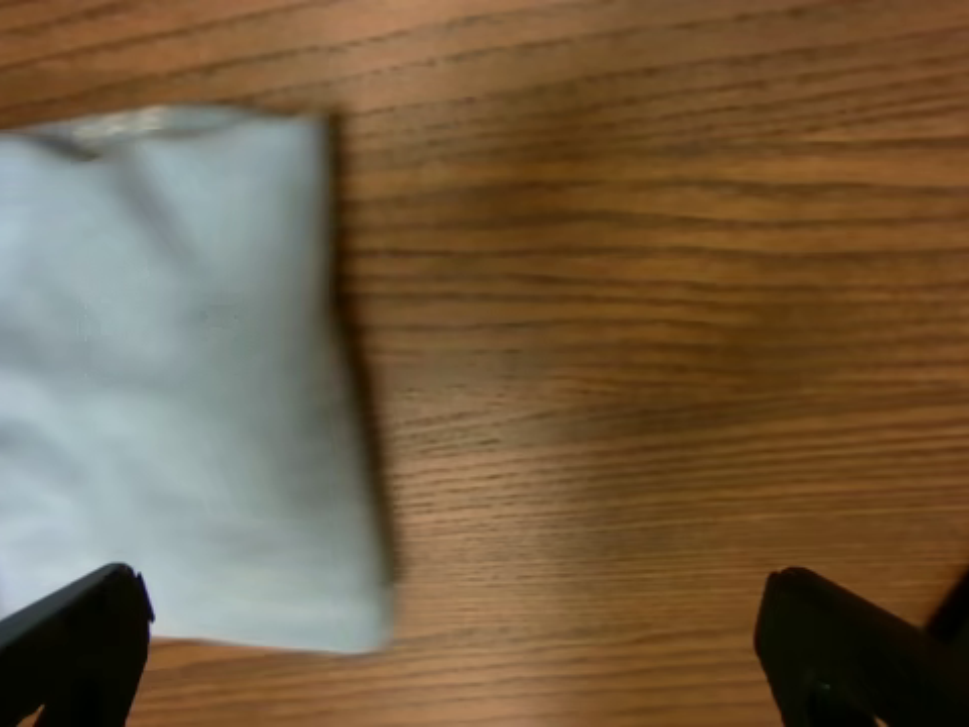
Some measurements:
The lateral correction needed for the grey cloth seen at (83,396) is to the left.
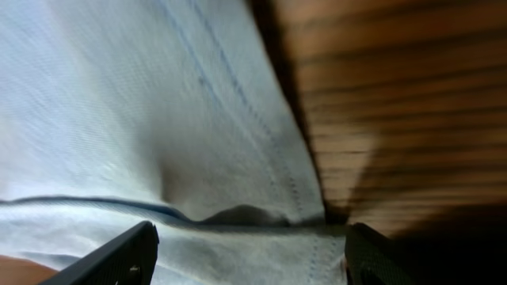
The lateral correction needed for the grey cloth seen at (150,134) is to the left.
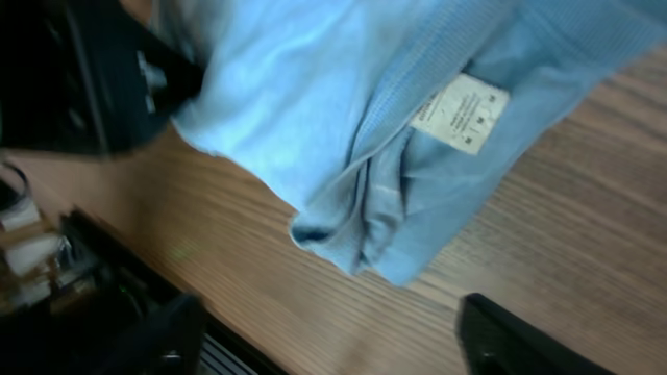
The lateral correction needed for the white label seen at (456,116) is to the right.
